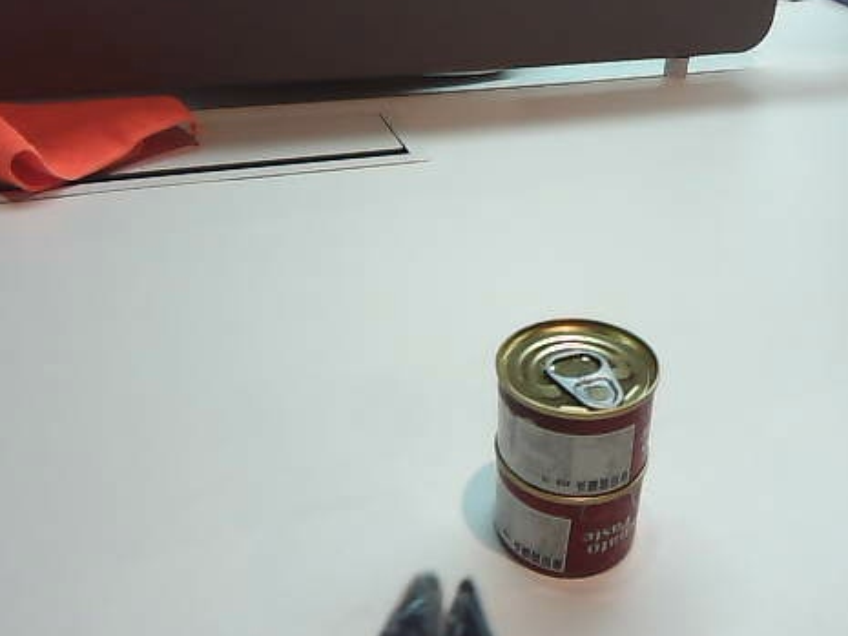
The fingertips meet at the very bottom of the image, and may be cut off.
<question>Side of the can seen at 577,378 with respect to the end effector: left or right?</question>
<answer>Right!</answer>
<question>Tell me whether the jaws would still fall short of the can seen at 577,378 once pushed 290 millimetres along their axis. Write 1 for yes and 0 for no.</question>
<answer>0</answer>
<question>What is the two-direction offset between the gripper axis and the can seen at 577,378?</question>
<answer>Right: 24 millimetres / down: 78 millimetres</answer>
